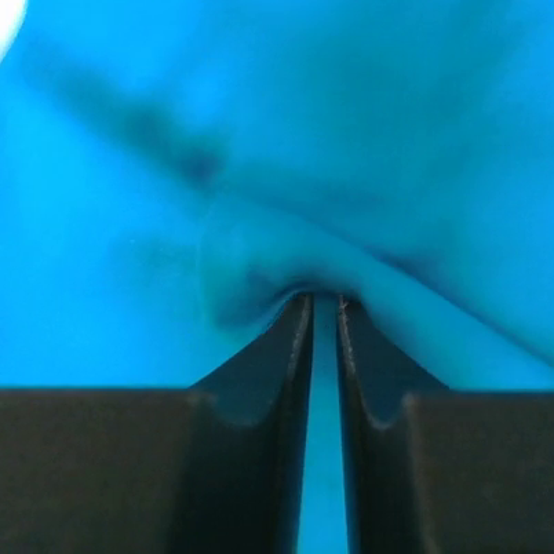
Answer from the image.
**Question:** Would moving the gripper 14 mm in its pointing direction leave it still before the teal cloth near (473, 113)?
**Answer:** Yes

**Question:** Left/right offset of the teal cloth with respect to the end effector? Tell me briefly.
**Answer:** Approximately 39 mm to the right.

